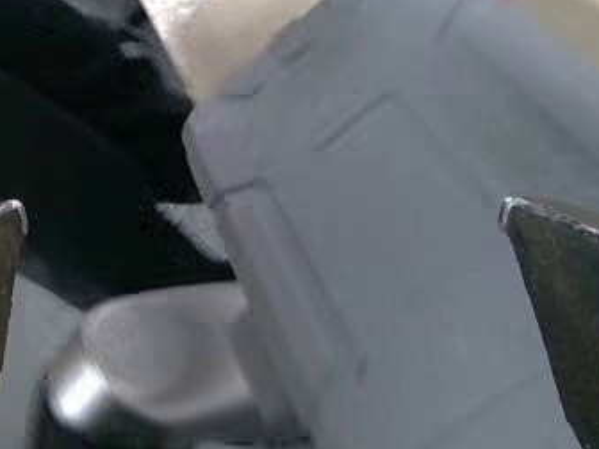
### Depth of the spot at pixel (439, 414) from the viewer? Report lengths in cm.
The depth is 19.7 cm.

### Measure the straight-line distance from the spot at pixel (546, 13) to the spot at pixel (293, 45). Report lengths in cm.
I get 9.5 cm.

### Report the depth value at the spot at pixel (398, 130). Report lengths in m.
It's roughly 0.239 m from the lens.

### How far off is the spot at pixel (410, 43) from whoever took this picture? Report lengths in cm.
The spot at pixel (410, 43) sits about 25.0 cm away.

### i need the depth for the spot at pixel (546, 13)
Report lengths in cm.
Maybe 23.9 cm.

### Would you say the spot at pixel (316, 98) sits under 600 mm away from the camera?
yes

